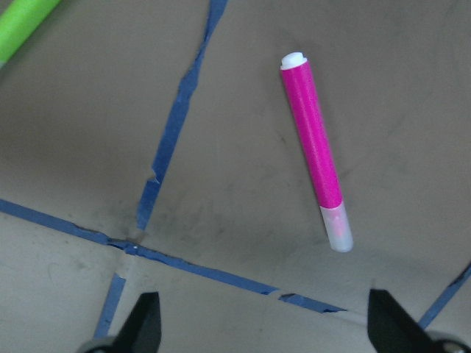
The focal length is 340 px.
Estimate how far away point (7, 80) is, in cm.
19.7
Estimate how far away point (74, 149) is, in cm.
21.4
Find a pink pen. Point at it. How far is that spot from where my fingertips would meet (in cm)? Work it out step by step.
Where the fingertips would meet: pixel (262, 302), depth: about 16.0 cm
Pink pen: pixel (296, 73), depth: about 18.8 cm
Forward = object depth - fingertip depth = 18.8 - 16.0 = 2.8 cm
Right of the fingertips: about 2.1 cm
Down from the fingertips: about -11.5 cm
Total distance = sqrt(forward^2 + right^2 + down^2) = sqrt(2.8^2 + 2.1^2 + (-11.5)^2) = 12.0 cm
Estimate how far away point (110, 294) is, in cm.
25.9
